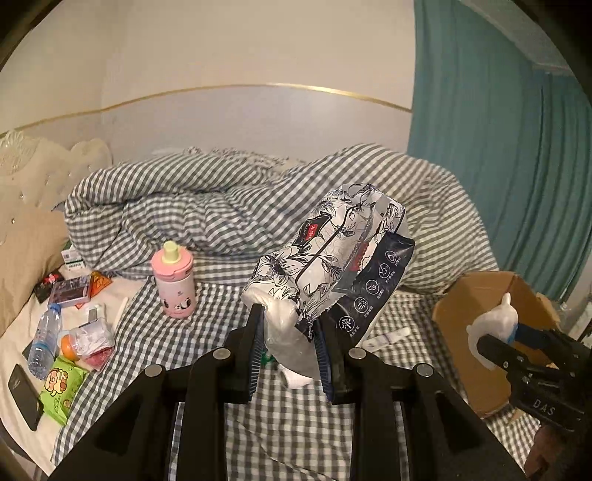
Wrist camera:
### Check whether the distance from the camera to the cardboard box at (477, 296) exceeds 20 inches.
no

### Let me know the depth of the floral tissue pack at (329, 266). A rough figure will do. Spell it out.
five inches

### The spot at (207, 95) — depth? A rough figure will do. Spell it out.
forty inches

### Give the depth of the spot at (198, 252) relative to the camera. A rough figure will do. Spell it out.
twenty inches

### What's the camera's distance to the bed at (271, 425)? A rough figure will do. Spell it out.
ten inches

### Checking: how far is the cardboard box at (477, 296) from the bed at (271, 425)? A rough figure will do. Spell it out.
sixteen inches

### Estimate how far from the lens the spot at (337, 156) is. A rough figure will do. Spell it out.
eighteen inches

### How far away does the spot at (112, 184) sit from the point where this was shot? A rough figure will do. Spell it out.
sixteen inches

